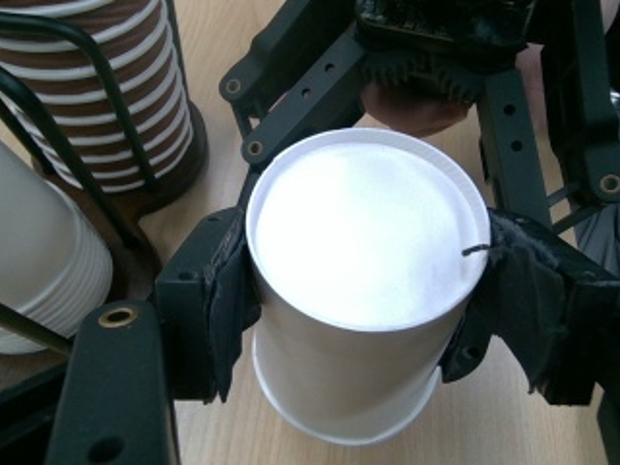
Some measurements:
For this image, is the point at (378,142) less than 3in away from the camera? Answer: no
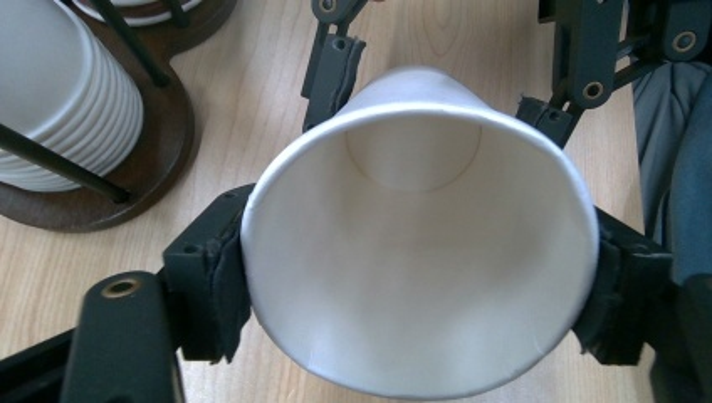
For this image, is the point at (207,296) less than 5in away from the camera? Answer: yes
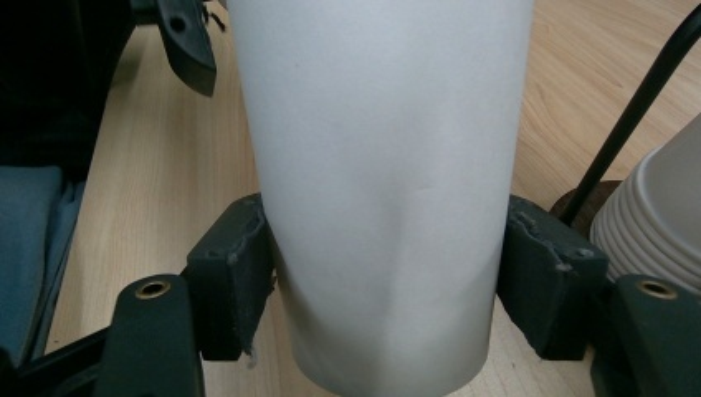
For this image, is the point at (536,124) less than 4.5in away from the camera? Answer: no
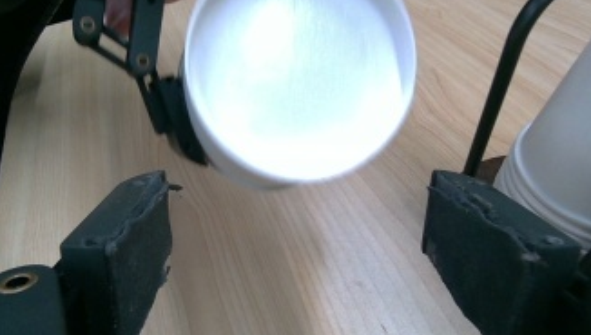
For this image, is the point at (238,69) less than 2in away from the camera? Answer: no
